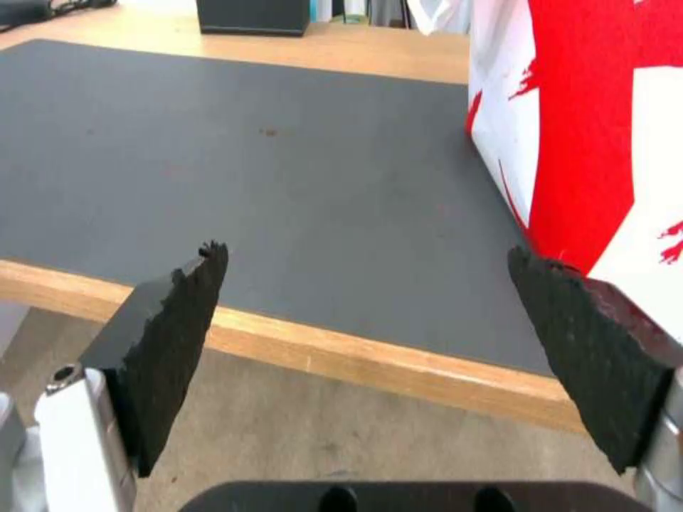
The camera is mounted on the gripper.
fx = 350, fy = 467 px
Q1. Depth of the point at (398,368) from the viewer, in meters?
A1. Approximately 0.218 meters.

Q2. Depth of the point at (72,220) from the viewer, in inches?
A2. Depth: 11.8 inches.

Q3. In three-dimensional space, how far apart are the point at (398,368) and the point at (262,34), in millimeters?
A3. It's about 617 millimeters.

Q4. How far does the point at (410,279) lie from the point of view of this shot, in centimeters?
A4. I'd say 26.0 centimeters.

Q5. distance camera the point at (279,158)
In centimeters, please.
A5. It's roughly 36.9 centimeters from the lens.

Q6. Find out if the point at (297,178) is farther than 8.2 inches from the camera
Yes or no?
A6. Yes

